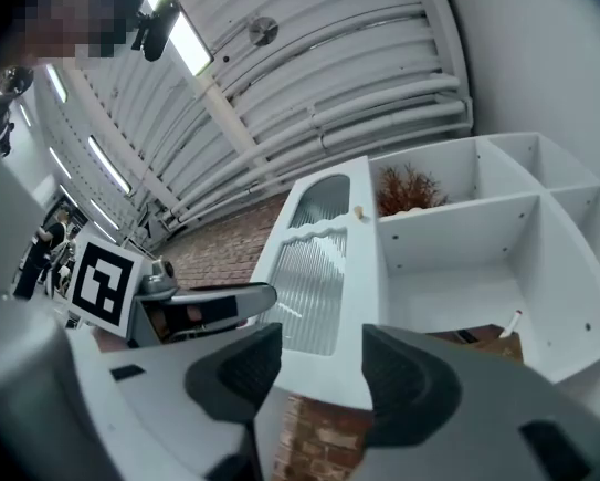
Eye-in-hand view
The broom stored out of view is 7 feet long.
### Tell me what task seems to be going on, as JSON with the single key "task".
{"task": "opening or closing a cabinet door"}

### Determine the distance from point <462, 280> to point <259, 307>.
52.0 cm

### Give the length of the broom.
The broom is 7 feet long.

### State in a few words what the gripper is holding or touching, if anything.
Nothing visible between its jaws

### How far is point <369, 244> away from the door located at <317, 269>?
11.1 cm

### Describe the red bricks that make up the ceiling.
The ceiling isn't red brick; it's white, with pipes running along it.

